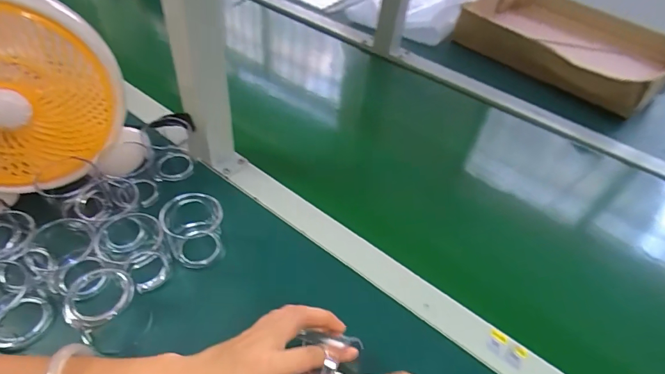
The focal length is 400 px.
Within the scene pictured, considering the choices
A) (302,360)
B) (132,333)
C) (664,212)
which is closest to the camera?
(302,360)

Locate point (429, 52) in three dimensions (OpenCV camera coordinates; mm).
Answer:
(196, -272, 817)

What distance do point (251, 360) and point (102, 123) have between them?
30.2 centimetres

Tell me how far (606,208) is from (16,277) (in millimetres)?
2790

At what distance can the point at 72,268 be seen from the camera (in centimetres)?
40.2

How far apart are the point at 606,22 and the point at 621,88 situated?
227 mm

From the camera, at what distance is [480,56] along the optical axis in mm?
788

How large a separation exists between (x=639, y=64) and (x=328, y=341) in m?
0.85

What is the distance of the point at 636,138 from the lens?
997 mm

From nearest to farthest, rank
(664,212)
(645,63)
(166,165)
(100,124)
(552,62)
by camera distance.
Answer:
1. (100,124)
2. (166,165)
3. (552,62)
4. (645,63)
5. (664,212)

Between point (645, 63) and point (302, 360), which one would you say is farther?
point (645, 63)

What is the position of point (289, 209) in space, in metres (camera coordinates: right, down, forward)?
(-0.055, 0.028, 0.504)

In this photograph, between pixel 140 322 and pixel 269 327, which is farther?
pixel 140 322

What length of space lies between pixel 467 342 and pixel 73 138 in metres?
0.46

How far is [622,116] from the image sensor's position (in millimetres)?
698

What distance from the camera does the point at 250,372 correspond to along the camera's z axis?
288 millimetres

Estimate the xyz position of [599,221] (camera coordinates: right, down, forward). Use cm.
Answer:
(164.9, 21.4, 249.4)

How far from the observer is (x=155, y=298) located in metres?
0.39

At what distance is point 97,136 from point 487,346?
1.507 feet

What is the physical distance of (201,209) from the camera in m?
0.43

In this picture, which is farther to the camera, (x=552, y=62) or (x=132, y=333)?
(x=552, y=62)

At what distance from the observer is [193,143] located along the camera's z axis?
533mm

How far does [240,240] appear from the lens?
0.45 meters
